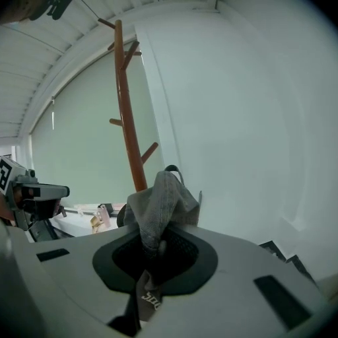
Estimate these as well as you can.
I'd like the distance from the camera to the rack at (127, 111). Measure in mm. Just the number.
218
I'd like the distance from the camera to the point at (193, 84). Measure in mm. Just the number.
493
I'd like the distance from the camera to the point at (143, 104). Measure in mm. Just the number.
749
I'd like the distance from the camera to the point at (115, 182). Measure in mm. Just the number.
913
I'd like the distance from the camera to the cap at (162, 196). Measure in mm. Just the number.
89
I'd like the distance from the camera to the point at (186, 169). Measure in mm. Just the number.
607
